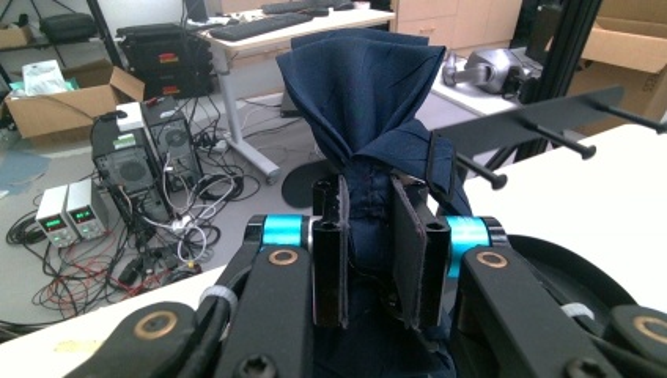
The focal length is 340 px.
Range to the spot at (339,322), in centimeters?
8.1 cm
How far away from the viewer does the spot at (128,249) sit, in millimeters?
1310 mm
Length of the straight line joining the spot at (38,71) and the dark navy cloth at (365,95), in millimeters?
2505 mm
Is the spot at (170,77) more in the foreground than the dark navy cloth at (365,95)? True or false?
False
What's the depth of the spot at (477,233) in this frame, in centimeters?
7.9 cm
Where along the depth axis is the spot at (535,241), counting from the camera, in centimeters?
33.7 cm
